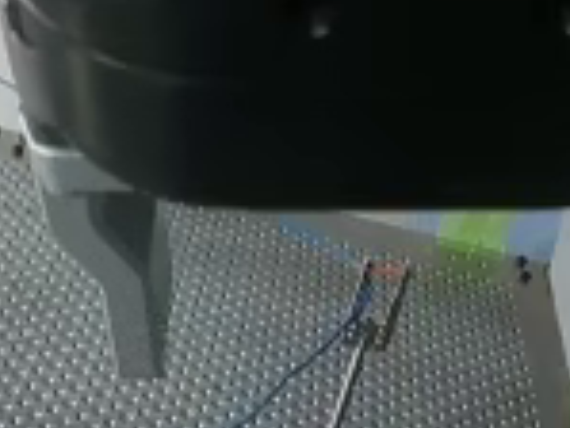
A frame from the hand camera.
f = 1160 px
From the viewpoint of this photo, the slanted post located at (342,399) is 30 inches away.
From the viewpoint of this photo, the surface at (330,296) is 40 inches away.
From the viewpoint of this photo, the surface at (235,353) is 35 inches away.
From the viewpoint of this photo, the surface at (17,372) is 32 inches away.
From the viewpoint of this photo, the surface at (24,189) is 41 inches away.
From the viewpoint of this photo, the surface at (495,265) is 44 inches away.
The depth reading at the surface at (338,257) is 42 inches.
